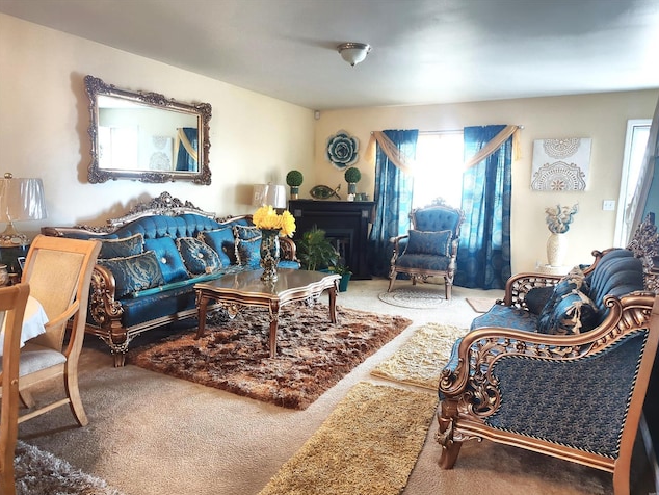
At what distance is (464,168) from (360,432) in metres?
4.25

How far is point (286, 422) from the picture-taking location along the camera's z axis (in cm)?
234

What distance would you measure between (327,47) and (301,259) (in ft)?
8.21

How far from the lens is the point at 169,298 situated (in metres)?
3.35

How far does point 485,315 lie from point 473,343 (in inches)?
38.6

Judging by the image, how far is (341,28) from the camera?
9.81 feet

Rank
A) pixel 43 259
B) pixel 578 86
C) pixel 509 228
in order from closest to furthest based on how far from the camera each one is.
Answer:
pixel 43 259 → pixel 578 86 → pixel 509 228

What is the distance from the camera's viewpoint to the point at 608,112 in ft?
16.3

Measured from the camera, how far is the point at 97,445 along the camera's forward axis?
82.1 inches

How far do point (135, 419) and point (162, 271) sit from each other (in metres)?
1.48

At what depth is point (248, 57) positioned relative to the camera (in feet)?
12.5

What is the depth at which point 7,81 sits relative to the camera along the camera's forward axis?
3010 mm

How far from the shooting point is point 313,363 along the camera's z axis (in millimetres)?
3037

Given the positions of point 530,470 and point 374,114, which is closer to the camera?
point 530,470

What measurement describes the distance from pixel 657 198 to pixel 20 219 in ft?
14.2

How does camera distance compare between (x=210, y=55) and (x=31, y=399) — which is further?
(x=210, y=55)

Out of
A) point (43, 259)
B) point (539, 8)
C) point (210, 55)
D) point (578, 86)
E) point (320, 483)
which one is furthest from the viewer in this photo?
point (578, 86)

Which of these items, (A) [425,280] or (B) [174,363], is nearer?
(B) [174,363]

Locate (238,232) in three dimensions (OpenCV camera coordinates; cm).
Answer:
(-95, -16, 465)

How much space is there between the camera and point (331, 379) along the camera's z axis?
9.30ft

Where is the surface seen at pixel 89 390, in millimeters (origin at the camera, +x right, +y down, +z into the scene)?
(-1423, 849, 2635)

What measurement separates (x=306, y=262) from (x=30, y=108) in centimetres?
300

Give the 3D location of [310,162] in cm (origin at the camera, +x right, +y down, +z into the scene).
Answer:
(-28, -125, 657)
